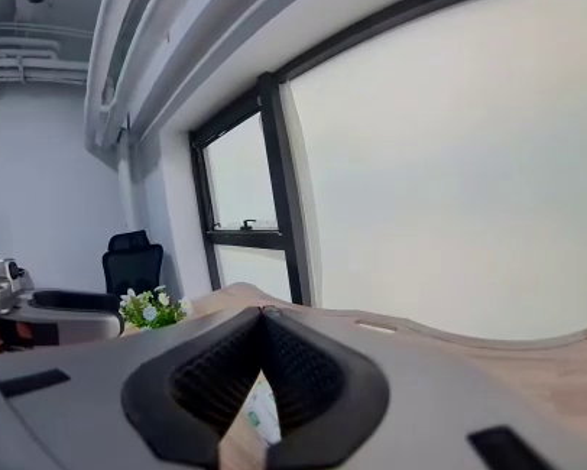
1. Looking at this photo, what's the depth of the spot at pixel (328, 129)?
Approximately 928 mm.
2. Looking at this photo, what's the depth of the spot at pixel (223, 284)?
Approximately 1809 mm.
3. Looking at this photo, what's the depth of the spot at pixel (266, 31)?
Approximately 611 mm.
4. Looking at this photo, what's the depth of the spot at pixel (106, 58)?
Approximately 646 mm.
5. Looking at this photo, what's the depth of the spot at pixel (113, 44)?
Approximately 582 mm.
